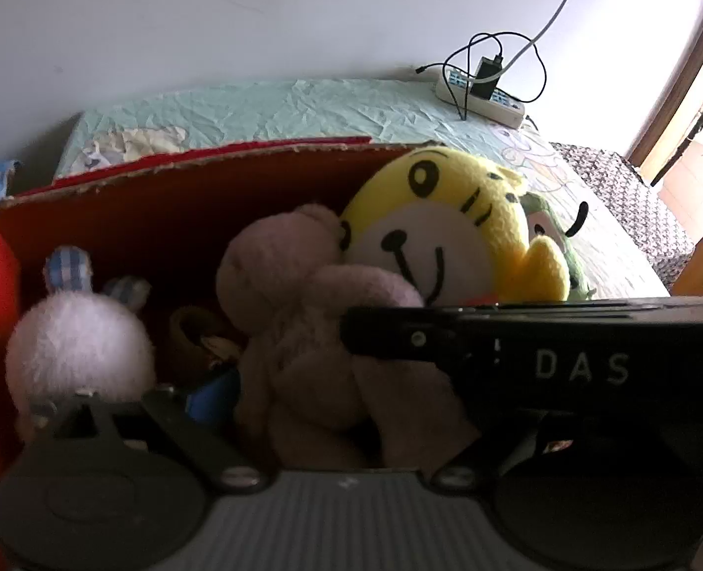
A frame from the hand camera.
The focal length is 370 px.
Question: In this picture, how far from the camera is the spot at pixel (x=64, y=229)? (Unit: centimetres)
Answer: 15.3 cm.

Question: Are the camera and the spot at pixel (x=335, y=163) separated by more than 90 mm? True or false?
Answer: True.

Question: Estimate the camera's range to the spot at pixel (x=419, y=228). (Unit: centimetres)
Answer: 15.9 cm.

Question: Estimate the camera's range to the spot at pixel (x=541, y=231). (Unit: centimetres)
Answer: 29.0 cm.

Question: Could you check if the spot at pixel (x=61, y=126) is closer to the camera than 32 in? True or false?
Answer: True.

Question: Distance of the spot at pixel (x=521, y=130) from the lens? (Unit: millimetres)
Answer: 560 mm.

